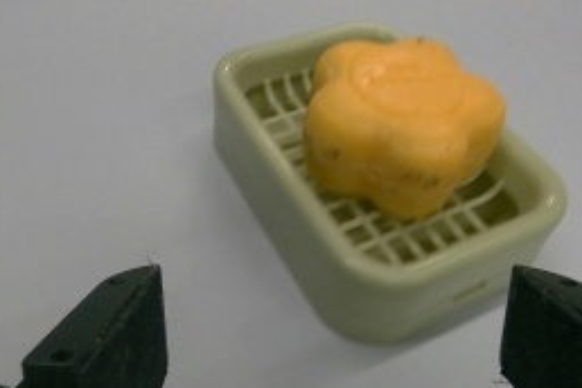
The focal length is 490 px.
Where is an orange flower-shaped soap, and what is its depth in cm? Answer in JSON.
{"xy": [407, 113], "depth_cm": 14.1}
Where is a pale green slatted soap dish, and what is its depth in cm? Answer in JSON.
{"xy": [386, 274], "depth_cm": 13.5}
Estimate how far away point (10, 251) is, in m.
0.171
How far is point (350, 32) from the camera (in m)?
0.204
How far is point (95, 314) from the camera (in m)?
0.077
